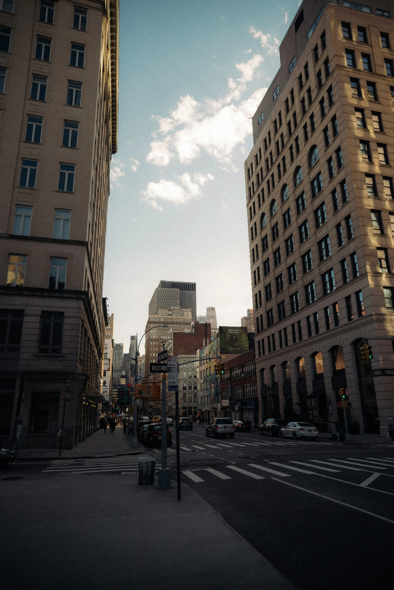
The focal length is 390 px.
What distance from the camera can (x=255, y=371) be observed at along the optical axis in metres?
66.2

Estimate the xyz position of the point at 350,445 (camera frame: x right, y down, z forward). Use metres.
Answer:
(10.52, 10.38, 26.86)

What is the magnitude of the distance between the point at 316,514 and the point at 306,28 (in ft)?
193

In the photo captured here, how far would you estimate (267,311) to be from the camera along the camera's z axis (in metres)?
62.9

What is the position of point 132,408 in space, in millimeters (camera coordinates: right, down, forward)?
(-6493, 11512, 39531)

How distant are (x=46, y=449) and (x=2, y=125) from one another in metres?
26.4

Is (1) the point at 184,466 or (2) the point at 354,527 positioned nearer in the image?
(2) the point at 354,527

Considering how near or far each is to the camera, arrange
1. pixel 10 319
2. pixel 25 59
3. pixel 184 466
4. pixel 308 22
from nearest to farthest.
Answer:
pixel 184 466 → pixel 10 319 → pixel 25 59 → pixel 308 22

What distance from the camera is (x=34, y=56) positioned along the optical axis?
3534cm

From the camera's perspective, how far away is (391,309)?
3466cm

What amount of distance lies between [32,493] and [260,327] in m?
56.0

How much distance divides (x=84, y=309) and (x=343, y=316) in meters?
25.0

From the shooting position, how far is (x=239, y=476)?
15.4 meters

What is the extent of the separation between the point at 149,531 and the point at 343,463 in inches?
491

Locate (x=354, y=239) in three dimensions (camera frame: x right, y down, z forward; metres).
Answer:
(15.05, -5.29, 37.25)

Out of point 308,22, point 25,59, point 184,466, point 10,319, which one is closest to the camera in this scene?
point 184,466

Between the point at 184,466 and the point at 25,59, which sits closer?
the point at 184,466

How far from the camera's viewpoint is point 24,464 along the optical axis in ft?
68.3

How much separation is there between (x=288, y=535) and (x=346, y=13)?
53.5 metres

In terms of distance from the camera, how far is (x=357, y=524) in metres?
8.33

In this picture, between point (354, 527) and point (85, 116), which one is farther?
point (85, 116)

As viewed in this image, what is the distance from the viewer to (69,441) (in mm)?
28016

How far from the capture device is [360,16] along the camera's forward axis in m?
44.2
